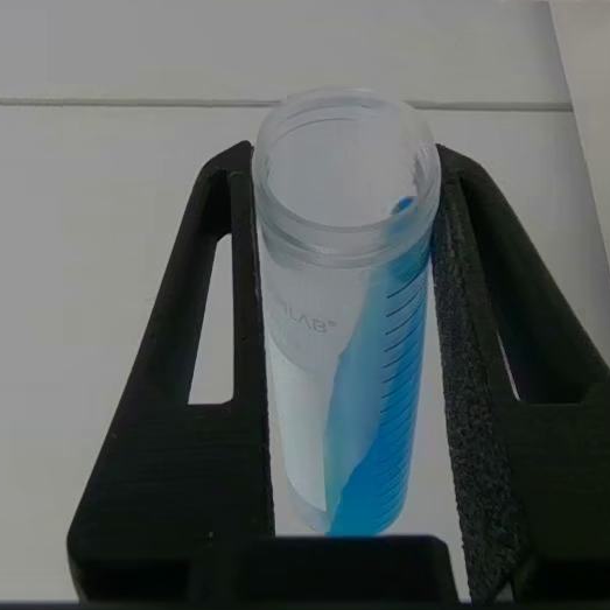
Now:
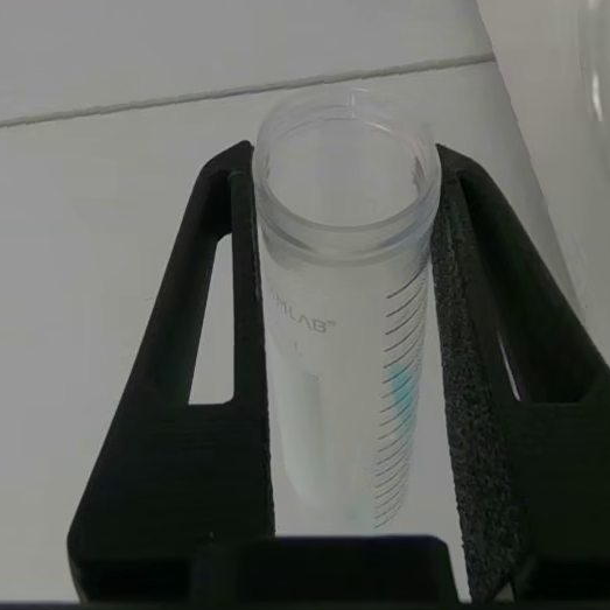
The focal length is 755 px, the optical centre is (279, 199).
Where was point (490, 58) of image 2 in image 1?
[567, 108]
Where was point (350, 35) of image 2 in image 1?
[422, 65]
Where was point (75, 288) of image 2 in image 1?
[104, 277]
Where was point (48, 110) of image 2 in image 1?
[107, 97]
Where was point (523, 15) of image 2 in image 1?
[607, 62]
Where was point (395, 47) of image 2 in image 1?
[468, 83]
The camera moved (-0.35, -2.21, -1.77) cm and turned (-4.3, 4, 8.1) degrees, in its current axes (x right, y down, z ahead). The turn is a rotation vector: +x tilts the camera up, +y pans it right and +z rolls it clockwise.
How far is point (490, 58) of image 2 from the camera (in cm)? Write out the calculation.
Match in image 1: (567, 108)
Lens distortion: small
Corrected for the turn = (567, 108) rotated by (4.3, -4, -8.1) degrees = (492, 17)
Shift in y = 17 - 58 = -41 px
Pixels from centre = 17 - 199 = -182 px
Depth = (focal length · move down - pixels from centre · move ahead) / shift = (755 · (-2.21) - (-182) · (-1.77)) / (-41) = (-1668.55 - 322.14) / (-41) = -1990.69 / (-41) = 48.6 cm
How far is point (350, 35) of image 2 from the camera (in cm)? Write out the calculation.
Match in image 1: (422, 65)
Lens distortion: small
Corrected for the turn = (422, 65) rotated by (4.3, -4, -8.1) degrees = (346, -8)
Shift in y = -8 - 35 = -43 px
Pixels from centre = -8 - 199 = -207 px
Depth = (focal length · move down - pixels from centre · move ahead) / shift = (755 · (-2.21) - (-207) · (-1.77)) / (-43) = (-1668.55 - 366.39) / (-43) = -2034.94 / (-43) = 47.3 cm
